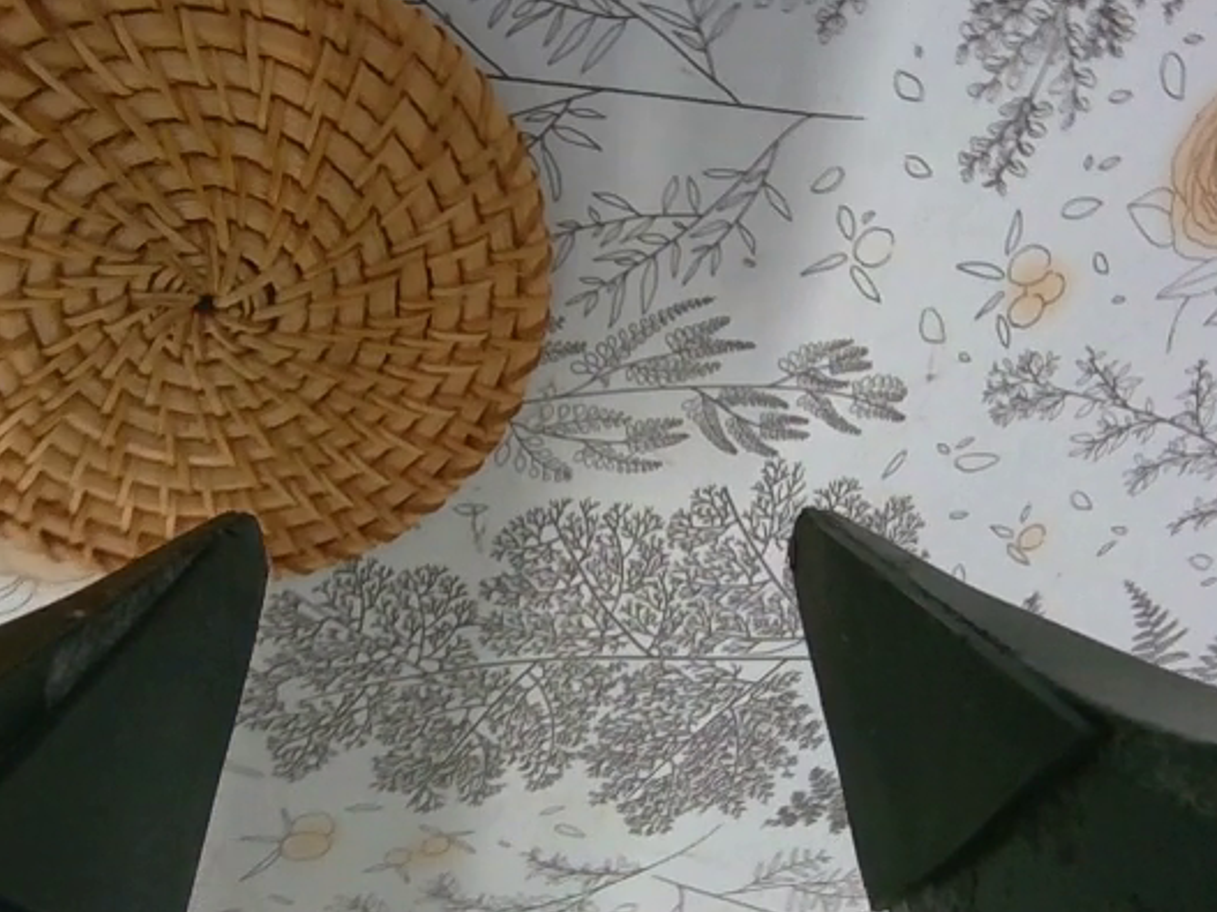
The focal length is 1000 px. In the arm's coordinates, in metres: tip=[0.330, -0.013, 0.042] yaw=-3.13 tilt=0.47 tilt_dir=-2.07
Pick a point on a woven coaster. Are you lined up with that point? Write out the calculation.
Woven coaster: at (185, 234)
Spot straight below the gripper: (484, 433)
Error right in the image ≈ -0.045 m
Error up in the image ≈ 0.040 m
Image right, in the arm's axes = (cos(yaw), sin(yaw)) = (cos(-3.13), sin(-3.13)) = (-1.000, -0.012)
Image up, in the arm's axes = (-sin(yaw), cos(yaw)) = (0.012, -1.000)
Move = error right × image right + error up × image up = -0.045 × (-1.000, -0.012) + 0.040 × (0.012, -1.000) = (0.045, -0.039) m
New position = tip + move = (0.330, -0.013) + (0.045, -0.039) = (0.375, -0.052) m
Length of the move = √(0.045² + (-0.039)²) = 0.060 m
Lined up (within 0.02 m)? 0.060 ≥ 0.02, so no
